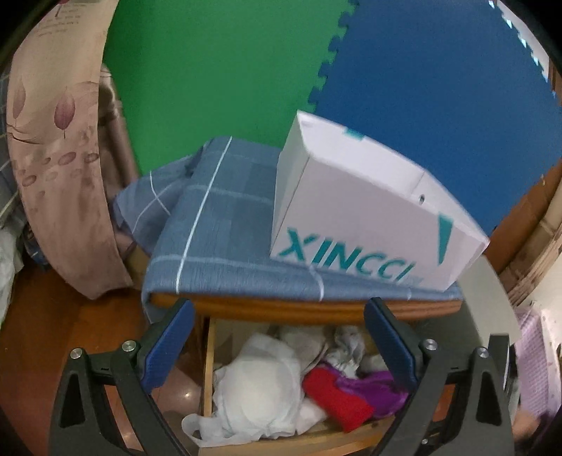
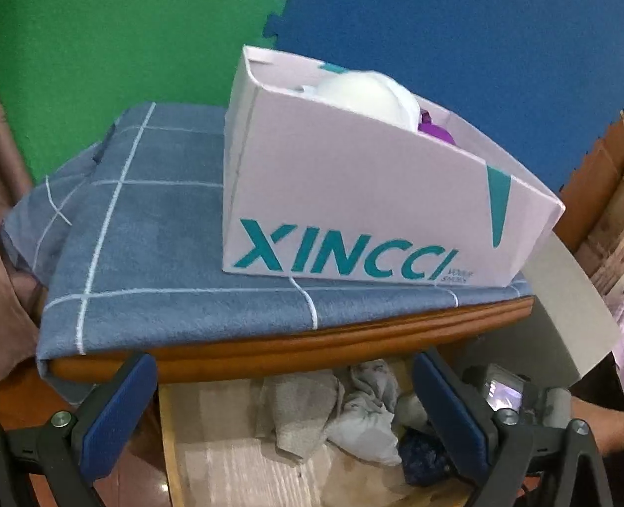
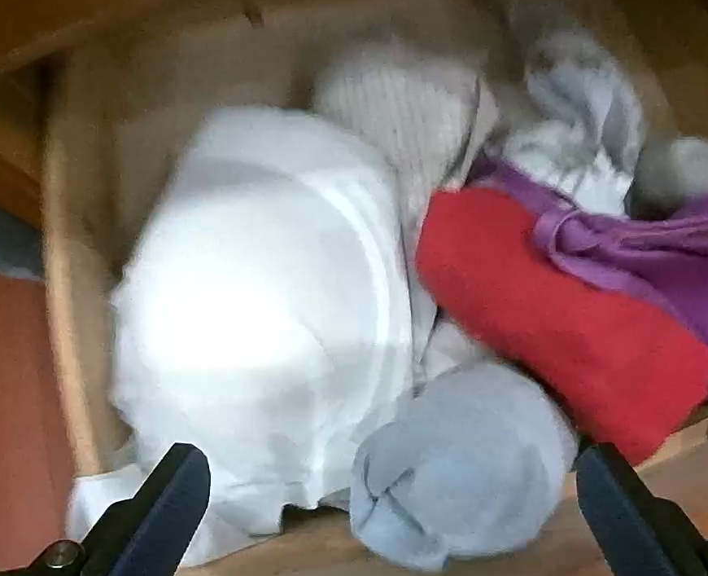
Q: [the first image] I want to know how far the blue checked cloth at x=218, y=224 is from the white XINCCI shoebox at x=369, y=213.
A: 16.0 cm or so.
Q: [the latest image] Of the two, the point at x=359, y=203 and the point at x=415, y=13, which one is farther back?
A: Farther: the point at x=415, y=13
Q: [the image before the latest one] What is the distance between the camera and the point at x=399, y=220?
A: 18.6 cm from the camera.
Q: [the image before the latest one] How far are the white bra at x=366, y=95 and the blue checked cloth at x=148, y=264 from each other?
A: About 23.2 cm.
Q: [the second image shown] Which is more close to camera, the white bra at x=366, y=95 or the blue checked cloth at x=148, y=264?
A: The blue checked cloth sits closer.
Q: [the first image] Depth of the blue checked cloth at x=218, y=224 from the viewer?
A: 23.8 cm, roughly.
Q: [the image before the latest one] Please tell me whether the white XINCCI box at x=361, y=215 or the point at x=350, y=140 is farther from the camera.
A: The white XINCCI box at x=361, y=215 lies farther out.
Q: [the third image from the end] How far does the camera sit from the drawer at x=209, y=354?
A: Approximately 26.9 cm.
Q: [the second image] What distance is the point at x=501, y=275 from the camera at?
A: Around 26.6 cm.
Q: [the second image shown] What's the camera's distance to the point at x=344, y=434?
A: 32.1 cm, roughly.
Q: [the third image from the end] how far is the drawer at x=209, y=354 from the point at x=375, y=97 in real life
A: Somewhere around 64.1 cm.
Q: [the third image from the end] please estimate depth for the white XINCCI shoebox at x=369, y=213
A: Close to 18.1 cm.
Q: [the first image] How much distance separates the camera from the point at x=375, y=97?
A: Close to 41.9 cm.
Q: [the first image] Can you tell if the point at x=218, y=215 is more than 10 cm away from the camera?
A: yep
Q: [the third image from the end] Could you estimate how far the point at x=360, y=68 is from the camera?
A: Somewhere near 37.1 cm.
